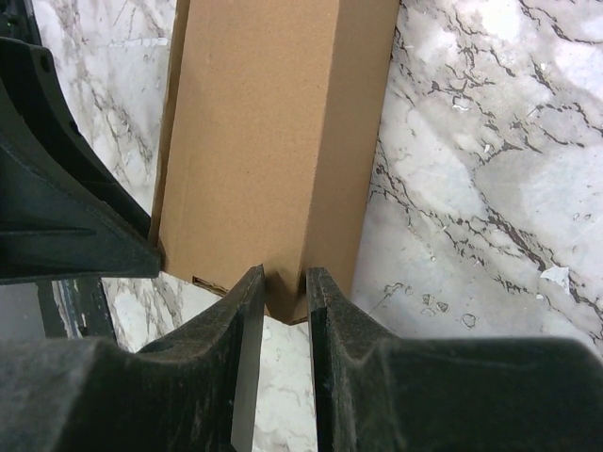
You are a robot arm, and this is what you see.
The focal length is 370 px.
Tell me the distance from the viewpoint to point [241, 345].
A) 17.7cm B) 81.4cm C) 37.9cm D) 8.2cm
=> D
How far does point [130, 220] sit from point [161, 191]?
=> 2.6cm
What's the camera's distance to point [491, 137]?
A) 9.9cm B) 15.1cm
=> B
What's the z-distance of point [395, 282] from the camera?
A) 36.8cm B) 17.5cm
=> B
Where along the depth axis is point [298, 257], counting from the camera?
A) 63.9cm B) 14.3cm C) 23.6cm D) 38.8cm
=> B
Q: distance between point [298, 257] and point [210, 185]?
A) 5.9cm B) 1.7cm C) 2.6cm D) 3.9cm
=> A
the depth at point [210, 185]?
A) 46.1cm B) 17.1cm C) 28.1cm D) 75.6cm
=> B
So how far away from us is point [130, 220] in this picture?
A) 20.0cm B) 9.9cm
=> A
